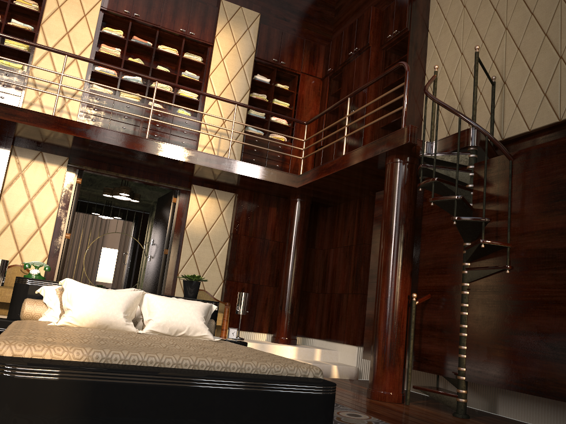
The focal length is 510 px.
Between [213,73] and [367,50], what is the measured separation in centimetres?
208

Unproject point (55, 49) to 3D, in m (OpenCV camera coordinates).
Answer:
(-2.42, -1.73, 5.45)

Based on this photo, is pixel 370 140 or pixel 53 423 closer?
pixel 53 423

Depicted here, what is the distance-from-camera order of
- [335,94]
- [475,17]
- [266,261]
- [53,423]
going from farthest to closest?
1. [335,94]
2. [266,261]
3. [475,17]
4. [53,423]

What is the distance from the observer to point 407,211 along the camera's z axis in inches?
184

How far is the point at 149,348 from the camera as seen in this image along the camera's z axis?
2.36 metres

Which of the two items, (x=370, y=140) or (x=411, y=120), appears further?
(x=370, y=140)

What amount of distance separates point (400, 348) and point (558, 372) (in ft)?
4.46

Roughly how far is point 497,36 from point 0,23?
18.4 feet

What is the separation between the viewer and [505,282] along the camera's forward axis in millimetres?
3828

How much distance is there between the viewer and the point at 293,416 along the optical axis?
6.97 feet

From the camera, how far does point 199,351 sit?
2442 mm

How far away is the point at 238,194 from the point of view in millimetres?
6768

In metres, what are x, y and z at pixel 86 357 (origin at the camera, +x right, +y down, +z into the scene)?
(-0.79, 0.58, 2.05)

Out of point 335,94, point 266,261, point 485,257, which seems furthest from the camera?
point 335,94

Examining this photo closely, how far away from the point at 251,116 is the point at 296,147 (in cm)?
112

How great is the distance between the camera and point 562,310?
3.37 m

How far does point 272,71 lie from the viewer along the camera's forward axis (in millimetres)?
7592

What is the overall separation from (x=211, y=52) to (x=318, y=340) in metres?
4.20

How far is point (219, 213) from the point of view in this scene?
6711 millimetres

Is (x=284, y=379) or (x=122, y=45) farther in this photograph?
(x=122, y=45)

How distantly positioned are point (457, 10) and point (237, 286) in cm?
423

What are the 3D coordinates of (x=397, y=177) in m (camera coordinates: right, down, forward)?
(1.06, -0.31, 4.74)
